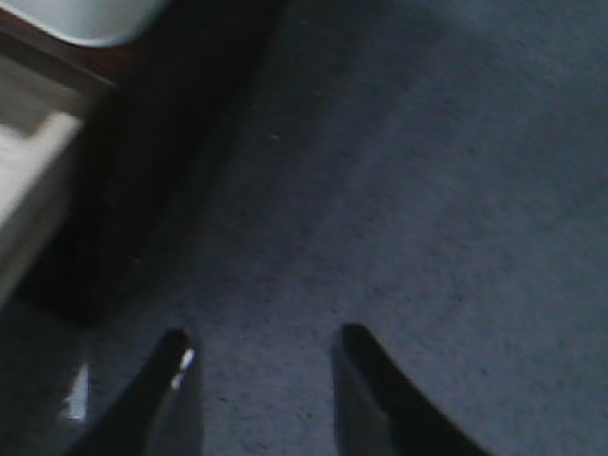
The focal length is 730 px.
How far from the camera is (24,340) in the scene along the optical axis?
0.37 metres

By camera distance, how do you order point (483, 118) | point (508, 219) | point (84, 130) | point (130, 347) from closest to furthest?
point (84, 130) → point (130, 347) → point (508, 219) → point (483, 118)

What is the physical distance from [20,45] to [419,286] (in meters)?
0.30

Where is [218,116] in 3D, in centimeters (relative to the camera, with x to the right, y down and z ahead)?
(-5.3, -6.9, 44.8)

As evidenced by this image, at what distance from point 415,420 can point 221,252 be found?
338 millimetres

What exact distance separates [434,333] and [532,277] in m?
0.08

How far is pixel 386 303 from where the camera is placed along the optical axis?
435 millimetres

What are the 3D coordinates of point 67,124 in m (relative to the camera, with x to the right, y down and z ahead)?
(-0.075, -0.033, 0.226)

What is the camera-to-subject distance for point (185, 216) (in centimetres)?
42.2

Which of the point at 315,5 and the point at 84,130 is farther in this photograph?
the point at 315,5

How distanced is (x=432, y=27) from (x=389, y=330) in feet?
0.83

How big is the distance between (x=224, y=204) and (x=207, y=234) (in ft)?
0.08

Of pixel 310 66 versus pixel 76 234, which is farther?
pixel 310 66

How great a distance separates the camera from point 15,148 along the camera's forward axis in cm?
27.3

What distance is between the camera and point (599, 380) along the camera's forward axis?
1.481ft

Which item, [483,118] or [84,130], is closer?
[84,130]

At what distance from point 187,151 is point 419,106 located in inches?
7.80

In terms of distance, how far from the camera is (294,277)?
425 millimetres

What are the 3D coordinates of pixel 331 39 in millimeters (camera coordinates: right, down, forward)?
(20, -136, 520)

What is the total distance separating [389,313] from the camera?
43.2 cm

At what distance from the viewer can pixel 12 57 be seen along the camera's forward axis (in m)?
0.21

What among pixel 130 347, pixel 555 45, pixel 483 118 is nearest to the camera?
pixel 130 347

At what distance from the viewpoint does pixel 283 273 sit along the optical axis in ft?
1.39
